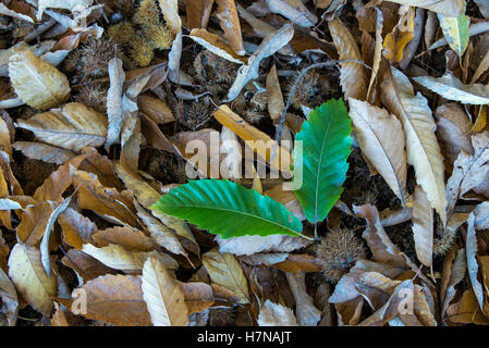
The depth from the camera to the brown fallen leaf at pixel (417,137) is 25.1 inches.
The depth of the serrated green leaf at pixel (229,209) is 24.3 inches.
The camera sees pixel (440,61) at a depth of 26.9 inches.
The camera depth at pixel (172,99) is 27.1 inches.
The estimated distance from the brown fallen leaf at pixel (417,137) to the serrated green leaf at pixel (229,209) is 7.2 inches.
